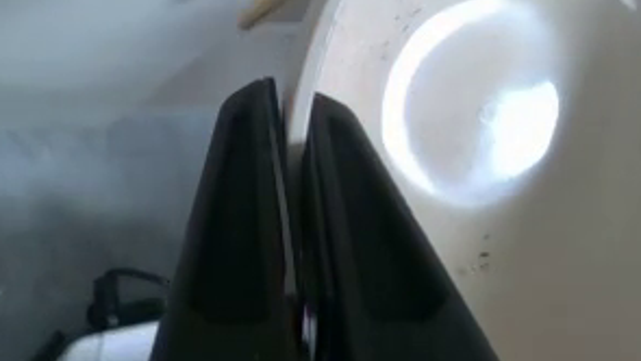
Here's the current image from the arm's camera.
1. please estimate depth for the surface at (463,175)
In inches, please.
7.8 in.
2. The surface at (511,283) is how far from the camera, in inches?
8.0 in.
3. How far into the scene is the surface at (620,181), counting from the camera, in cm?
20.6 cm.
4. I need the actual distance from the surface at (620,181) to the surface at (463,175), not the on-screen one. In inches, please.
1.8 in.
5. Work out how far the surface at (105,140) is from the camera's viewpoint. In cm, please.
87.3 cm.
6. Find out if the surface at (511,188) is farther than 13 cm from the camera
Yep.
